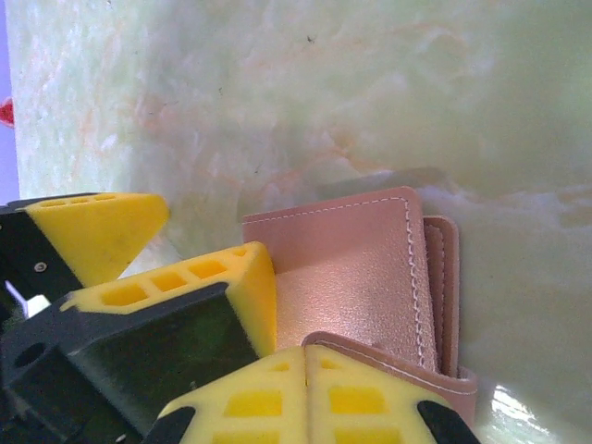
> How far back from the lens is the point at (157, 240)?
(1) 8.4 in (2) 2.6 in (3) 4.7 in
1
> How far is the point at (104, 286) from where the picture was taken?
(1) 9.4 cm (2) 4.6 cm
1
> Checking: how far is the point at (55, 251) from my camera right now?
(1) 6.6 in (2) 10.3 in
1
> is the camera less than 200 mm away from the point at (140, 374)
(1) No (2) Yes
2
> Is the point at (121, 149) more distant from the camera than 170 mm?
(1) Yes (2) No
1
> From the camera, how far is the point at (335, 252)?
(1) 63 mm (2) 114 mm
2
